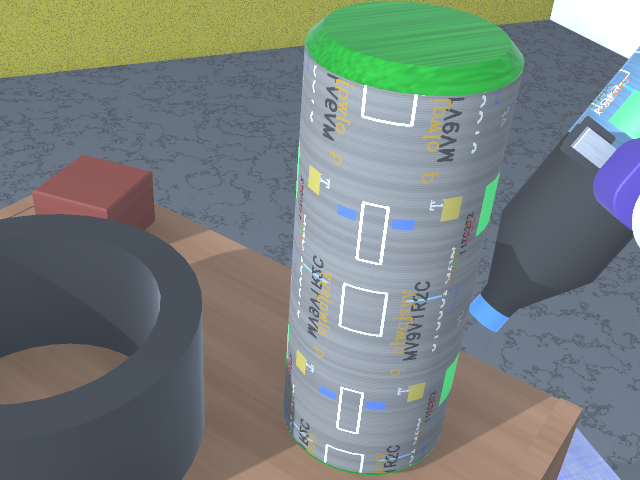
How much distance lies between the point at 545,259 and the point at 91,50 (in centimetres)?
307.7

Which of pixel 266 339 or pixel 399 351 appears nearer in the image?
pixel 399 351

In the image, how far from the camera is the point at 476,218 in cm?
19.4

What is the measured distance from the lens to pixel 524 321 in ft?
6.968

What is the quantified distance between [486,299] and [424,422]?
0.396 metres

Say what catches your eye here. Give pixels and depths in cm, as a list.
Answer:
- can (390, 223): 18.6 cm

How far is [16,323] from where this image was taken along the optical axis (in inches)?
10.66

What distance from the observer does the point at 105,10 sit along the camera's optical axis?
10.646 ft

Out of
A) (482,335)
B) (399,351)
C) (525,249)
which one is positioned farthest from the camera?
(482,335)

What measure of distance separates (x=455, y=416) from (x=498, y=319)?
36.1 centimetres

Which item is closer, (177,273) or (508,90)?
(508,90)

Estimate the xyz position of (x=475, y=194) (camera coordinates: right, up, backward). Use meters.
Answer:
(0.038, 0.011, -0.188)

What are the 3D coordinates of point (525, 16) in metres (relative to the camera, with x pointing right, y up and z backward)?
(1.126, 1.224, -4.260)

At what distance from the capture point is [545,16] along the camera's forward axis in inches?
170.23

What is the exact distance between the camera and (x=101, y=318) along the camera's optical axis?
27.4 centimetres

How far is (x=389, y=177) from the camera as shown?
0.179 m

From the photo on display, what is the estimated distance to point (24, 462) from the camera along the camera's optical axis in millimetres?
189

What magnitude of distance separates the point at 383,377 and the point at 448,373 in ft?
0.080
